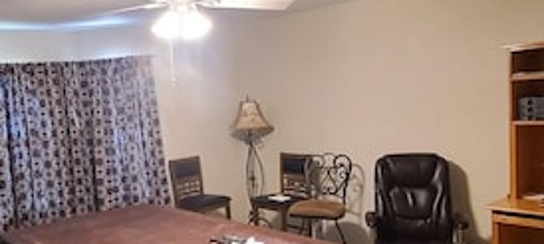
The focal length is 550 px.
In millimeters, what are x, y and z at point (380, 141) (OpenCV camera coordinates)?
(820, 165, 4617)

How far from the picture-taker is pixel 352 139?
4.79m

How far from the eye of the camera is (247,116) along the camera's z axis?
17.1 ft

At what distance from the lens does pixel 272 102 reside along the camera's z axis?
5297mm

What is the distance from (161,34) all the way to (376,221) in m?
2.06

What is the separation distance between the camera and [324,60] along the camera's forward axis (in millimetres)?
4863

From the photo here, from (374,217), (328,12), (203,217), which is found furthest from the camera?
(328,12)

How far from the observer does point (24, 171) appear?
452cm

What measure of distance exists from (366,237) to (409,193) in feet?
2.59

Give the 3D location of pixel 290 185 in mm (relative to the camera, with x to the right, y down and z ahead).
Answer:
(143, 584, 5137)

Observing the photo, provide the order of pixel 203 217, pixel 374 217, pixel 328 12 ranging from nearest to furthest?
pixel 203 217, pixel 374 217, pixel 328 12

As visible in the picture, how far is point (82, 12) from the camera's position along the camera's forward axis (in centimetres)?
401

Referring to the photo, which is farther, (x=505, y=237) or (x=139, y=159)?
(x=139, y=159)

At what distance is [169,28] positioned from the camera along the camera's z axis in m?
2.89

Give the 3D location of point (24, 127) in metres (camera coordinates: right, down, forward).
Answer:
(-2.16, 0.05, 4.55)

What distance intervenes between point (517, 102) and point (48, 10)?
316 centimetres

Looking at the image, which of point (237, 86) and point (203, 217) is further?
point (237, 86)

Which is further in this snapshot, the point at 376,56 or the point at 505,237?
the point at 376,56

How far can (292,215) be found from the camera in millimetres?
4462

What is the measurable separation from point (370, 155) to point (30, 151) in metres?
2.88

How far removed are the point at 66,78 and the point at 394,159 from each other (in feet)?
9.33

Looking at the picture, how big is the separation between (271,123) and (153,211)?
201 centimetres

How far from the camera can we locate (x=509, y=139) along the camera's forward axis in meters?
3.81
